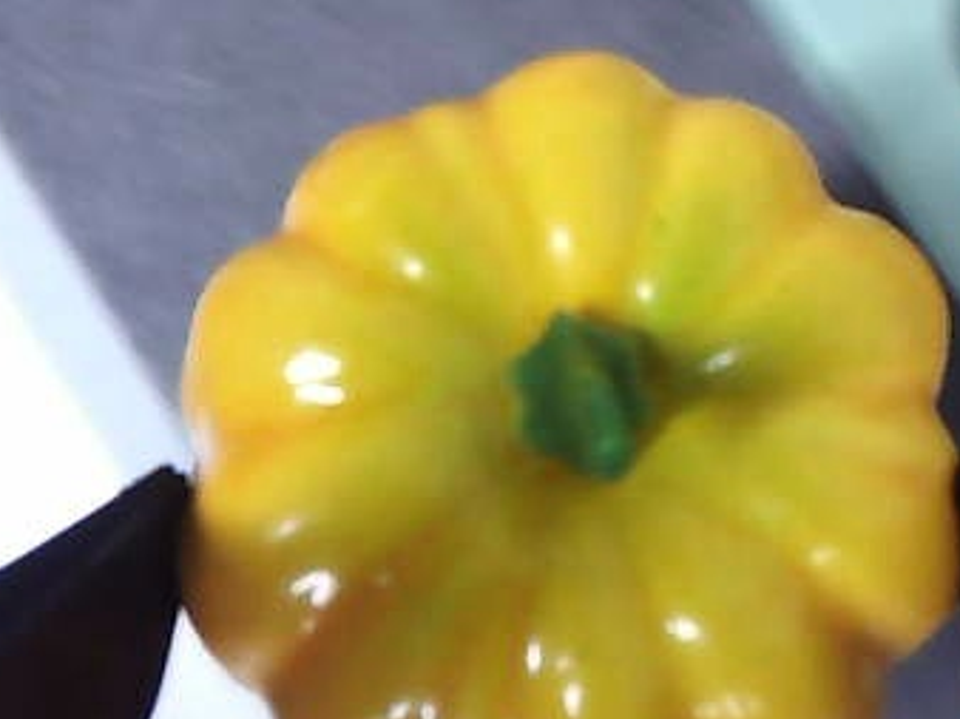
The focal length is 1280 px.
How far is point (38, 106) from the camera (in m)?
0.279
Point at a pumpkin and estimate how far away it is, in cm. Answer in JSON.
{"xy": [575, 444], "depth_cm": 10.2}
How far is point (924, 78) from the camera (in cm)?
19.9
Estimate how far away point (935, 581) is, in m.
0.105
